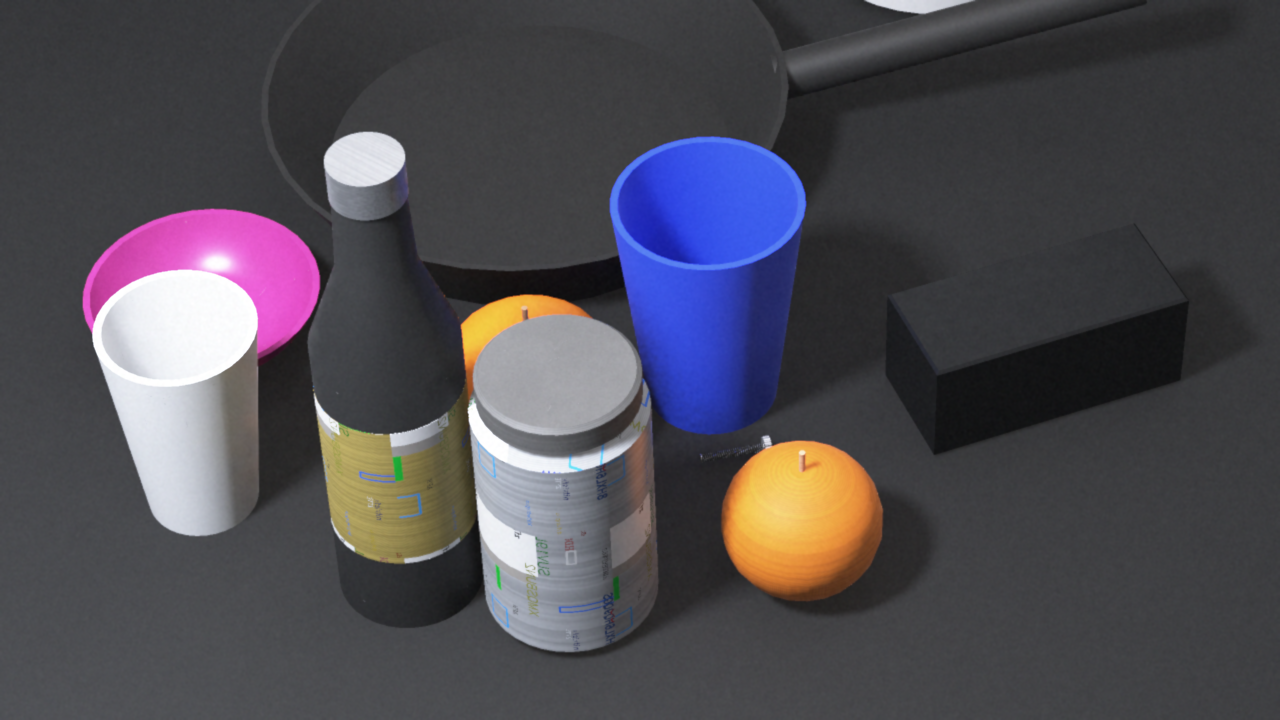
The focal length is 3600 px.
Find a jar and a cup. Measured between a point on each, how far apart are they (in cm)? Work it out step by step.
Jar: at (564, 482), depth ≈ 138.2 cm
Cup: at (193, 417), depth ≈ 145.1 cm
Difference in the image plane ≈ 15.3 cm
Depth difference = 145.1 - 138.2 = 6.9 cm
Straight-line distance = √(difference in the image plane² + depth difference²) = √(15.3² + 6.9²) = 16.8 cm
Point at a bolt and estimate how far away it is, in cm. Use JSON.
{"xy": [737, 451], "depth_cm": 152.8}
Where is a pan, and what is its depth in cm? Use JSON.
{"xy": [566, 109], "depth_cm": 168.9}
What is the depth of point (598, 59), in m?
1.71
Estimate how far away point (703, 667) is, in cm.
145.3
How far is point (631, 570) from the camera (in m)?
1.44
